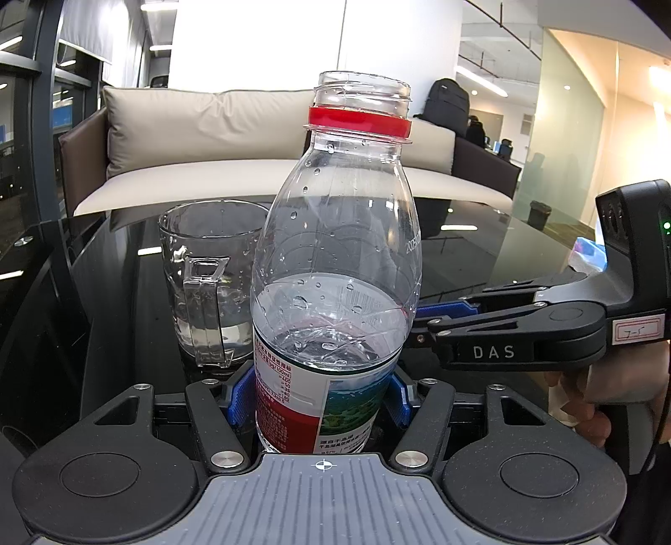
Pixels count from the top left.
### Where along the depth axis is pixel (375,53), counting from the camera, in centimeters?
The depth is 147.0 cm.

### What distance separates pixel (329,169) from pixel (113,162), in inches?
Just about 54.7 in.

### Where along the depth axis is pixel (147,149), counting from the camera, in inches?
Close to 40.8 in.

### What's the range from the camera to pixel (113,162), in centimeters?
About 101.5 cm.

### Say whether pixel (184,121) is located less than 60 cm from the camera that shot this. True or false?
False

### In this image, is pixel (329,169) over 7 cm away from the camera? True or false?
True

